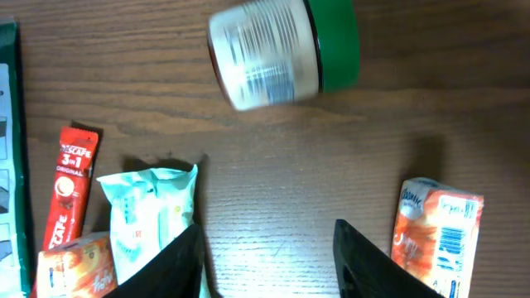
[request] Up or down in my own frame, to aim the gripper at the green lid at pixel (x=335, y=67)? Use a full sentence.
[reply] For pointing at the green lid at pixel (x=335, y=67), the required vertical shift in gripper coordinates is up.
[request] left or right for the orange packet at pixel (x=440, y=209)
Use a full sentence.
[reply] Aligning the TCP with the orange packet at pixel (x=440, y=209) requires a shift to the right.
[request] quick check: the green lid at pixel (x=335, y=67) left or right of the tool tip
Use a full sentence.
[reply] The green lid at pixel (x=335, y=67) is positioned to the gripper's right.
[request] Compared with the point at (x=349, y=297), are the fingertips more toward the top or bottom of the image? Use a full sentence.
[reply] The fingertips are nearer the top of the image than the point at (x=349, y=297).
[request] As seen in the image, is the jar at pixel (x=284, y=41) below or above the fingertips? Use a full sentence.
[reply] In the image, the jar at pixel (x=284, y=41) is above the fingertips.
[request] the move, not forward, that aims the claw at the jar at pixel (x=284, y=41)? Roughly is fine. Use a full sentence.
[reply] The sideways and vertical offset from the gripper's axis to the jar at pixel (x=284, y=41) is 0.01 meters right and 0.06 meters up.
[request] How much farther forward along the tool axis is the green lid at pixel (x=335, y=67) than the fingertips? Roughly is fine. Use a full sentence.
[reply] The axial distance from the jaws to the green lid at pixel (x=335, y=67) is 0.09 meters.
